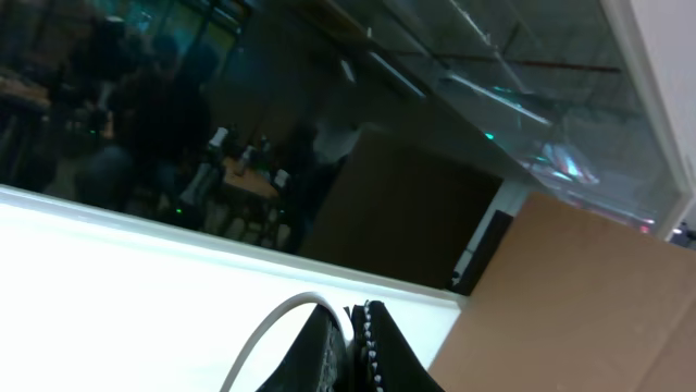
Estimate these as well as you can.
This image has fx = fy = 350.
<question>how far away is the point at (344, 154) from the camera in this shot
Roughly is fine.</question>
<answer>854 millimetres</answer>
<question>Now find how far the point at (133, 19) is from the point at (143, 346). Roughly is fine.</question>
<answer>521 millimetres</answer>
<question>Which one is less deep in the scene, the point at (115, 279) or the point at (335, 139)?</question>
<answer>the point at (115, 279)</answer>
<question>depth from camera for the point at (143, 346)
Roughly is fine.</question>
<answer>561 millimetres</answer>
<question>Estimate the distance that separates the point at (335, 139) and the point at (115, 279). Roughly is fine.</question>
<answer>515 millimetres</answer>
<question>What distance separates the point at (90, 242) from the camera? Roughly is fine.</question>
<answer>469 millimetres</answer>
